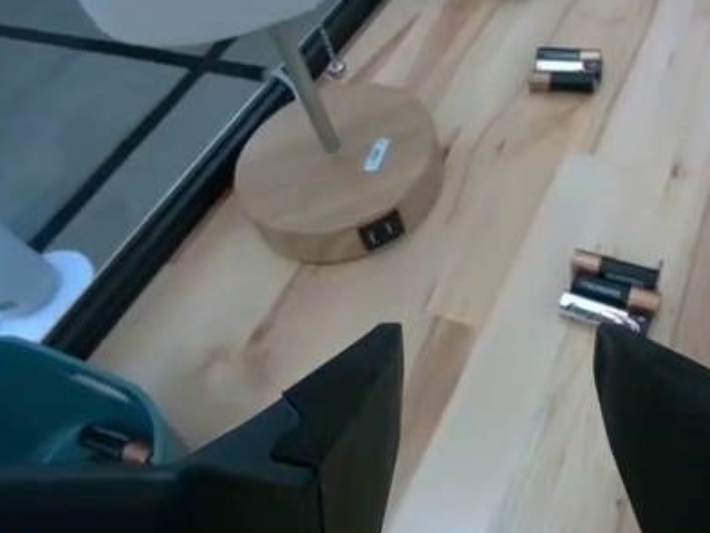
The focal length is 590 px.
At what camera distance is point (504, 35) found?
472 mm

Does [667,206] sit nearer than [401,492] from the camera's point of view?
No

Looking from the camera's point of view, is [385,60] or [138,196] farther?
[138,196]

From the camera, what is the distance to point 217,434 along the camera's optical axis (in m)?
0.339

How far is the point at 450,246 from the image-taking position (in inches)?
14.39

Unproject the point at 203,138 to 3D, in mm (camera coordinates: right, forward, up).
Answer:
(-466, 1922, 405)

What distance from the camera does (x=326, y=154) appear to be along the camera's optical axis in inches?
15.59

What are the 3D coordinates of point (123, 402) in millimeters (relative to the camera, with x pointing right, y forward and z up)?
(-111, 309, -66)

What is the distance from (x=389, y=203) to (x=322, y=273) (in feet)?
0.211

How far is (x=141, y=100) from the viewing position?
7.068 ft

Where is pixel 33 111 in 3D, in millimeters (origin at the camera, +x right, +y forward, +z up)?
(-1146, 2298, 565)

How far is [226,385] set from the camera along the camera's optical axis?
356 millimetres

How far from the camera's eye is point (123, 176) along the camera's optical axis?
1.924 metres

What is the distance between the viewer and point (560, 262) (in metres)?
0.335

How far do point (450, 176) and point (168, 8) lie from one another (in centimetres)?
21.5

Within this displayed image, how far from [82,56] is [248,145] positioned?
236.3cm

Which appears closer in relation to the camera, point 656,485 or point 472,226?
point 656,485

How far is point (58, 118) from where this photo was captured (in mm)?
2230

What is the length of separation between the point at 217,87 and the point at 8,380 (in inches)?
74.38

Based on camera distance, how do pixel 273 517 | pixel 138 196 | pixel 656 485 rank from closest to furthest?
pixel 273 517 → pixel 656 485 → pixel 138 196

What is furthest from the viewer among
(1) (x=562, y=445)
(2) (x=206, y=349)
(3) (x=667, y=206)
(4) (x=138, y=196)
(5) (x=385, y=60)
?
(4) (x=138, y=196)

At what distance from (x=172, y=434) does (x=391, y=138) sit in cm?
22.0

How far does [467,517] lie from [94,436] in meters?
0.204
